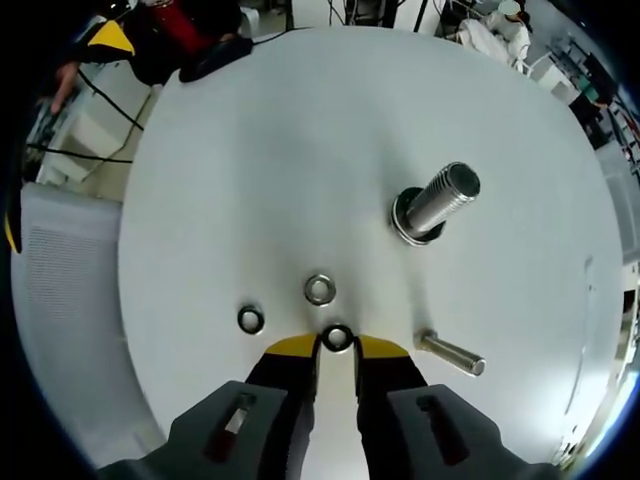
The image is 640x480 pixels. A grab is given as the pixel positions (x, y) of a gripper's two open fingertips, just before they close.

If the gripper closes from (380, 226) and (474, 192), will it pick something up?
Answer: Yes

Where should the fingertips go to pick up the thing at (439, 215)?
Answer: [[405, 175], [454, 238]]

